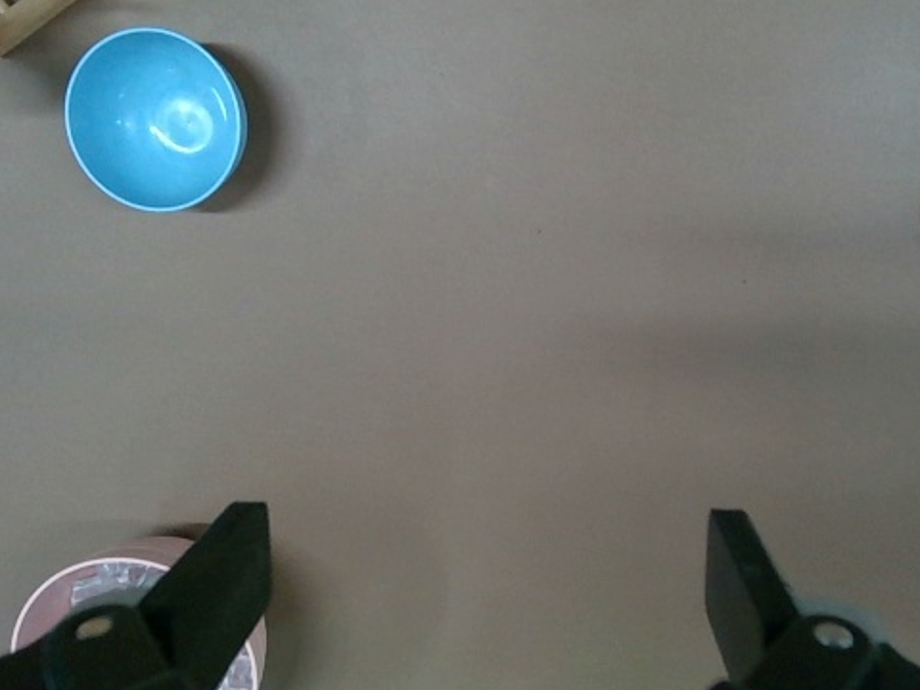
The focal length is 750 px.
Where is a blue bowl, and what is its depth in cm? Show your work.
Position in the image: (154, 104)
Endpoints: (92, 180), (214, 58)
Size in the image = sqrt((214 - 92)^2 + (180 - 58)^2) = 173 px
Actual size ≈ 13.3 cm
Depth = focal length * actual size / size in the image = 750 * 13.3 / 173 = 57.7 cm
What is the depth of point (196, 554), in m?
0.126
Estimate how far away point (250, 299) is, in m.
0.623
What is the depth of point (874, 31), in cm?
57.5
